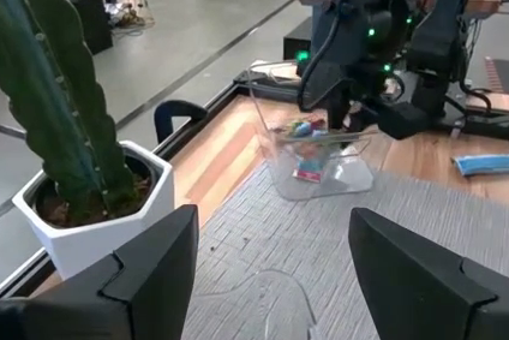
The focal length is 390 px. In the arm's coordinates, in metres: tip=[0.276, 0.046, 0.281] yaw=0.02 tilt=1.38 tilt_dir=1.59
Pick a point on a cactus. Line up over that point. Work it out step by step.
Cactus: pixel (23, 22)
Where the gripper would land: below the picture
Offset right in the picture ≈ -0.154 m
Offset up in the picture ≈ 0.175 m
Picture right, in the arm's axes = (cos(yaw), sin(yaw)) = (cos(0.02), sin(0.02)) = (1.000, 0.020)
Picture up, in the arm's axes = (-sin(yaw), cos(yaw)) = (-0.020, 1.000)
Move = offset right · picture right + offset up · picture up = -0.154 · (1.000, 0.020) + 0.175 · (-0.020, 1.000) = (-0.158, 0.172) m
Target = tip + move = (0.276, 0.046) + (-0.158, 0.172) = (0.118, 0.218) m
Distance to move = √((-0.158)² + 0.172²) = 0.234 m
Lined up to begin with (within 0.02 m)? 0.234 ≥ 0.02, so no
